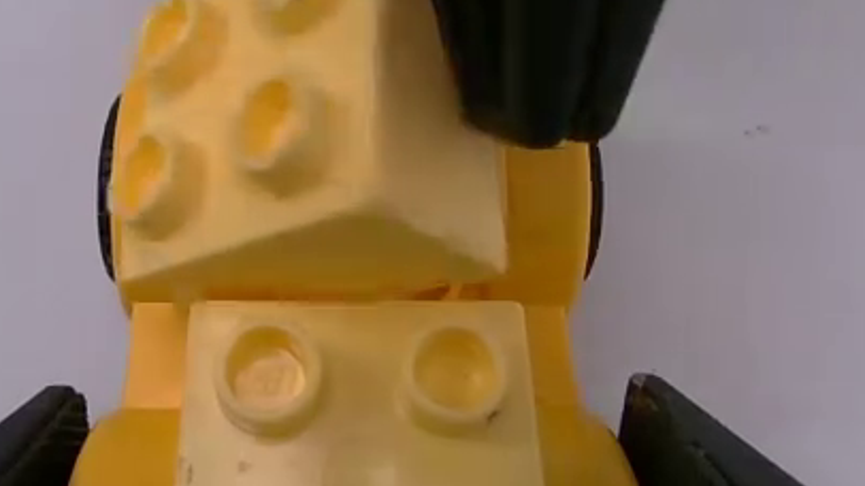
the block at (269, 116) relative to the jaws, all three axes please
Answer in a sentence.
You'd move 0.3 inches left, 1.7 inches up and 0.3 inches back.
